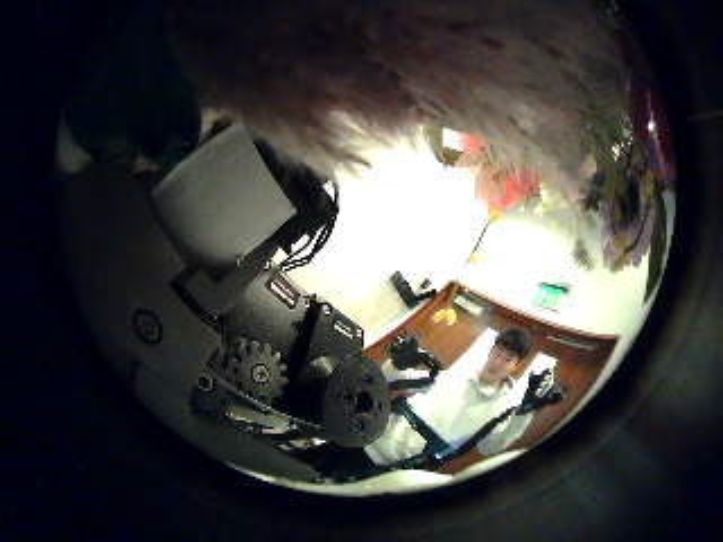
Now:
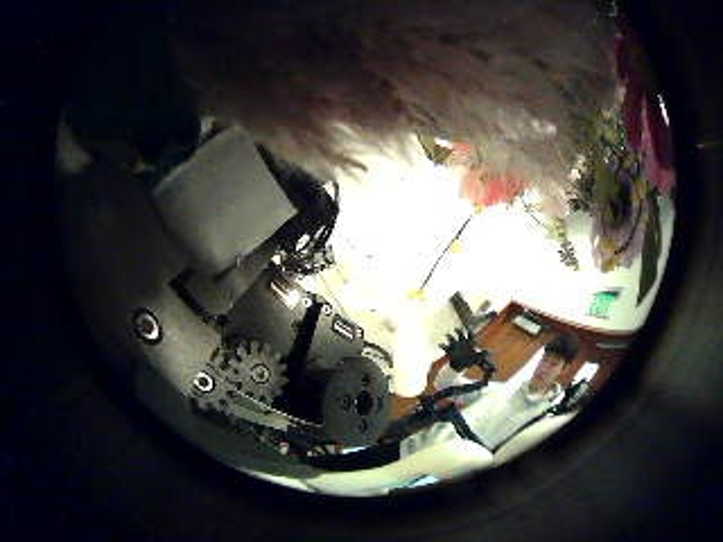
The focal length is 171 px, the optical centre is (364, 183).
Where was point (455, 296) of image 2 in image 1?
[395, 276]
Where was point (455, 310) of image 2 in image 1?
[396, 289]
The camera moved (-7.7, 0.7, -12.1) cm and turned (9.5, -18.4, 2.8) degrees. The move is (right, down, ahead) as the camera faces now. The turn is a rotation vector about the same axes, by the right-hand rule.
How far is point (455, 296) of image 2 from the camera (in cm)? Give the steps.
In image 1: (395, 276)
Lens distortion: too large to triangulate
Depth ~ 111.1 cm
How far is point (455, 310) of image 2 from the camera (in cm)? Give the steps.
In image 1: (396, 289)
Lens distortion: too large to triangulate
Depth ~ 107.9 cm
